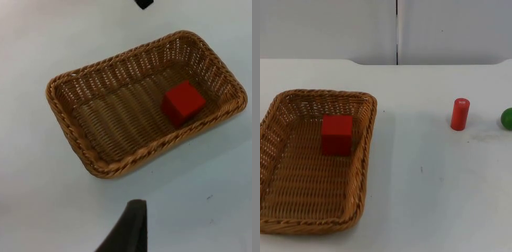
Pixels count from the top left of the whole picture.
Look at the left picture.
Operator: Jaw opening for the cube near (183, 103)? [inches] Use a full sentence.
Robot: From the image, the width of the cube near (183, 103) is estimated at 2.6 inches.
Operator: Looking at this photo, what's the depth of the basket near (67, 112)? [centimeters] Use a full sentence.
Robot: Looking through the camera, the basket near (67, 112) is about 49.7 centimeters away.
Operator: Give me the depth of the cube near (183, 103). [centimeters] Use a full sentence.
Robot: From the viewpoint of this photo, the cube near (183, 103) is 50.9 centimeters away.
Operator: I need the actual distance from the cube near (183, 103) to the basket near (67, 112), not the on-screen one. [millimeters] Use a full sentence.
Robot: Going straight from the cube near (183, 103) to the basket near (67, 112) covers 182 millimeters.
